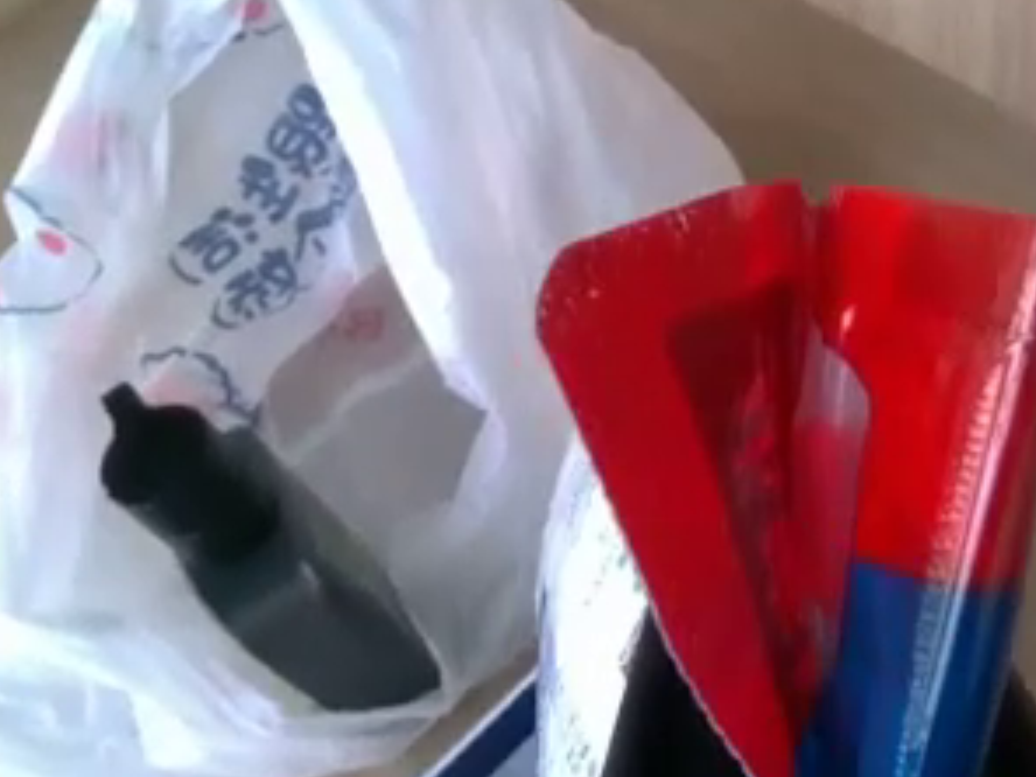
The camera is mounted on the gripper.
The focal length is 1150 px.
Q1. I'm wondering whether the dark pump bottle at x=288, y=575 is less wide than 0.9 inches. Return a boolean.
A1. False

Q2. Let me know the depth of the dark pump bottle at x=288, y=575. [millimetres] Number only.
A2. 311

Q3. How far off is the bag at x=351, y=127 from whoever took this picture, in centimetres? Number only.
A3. 35.1

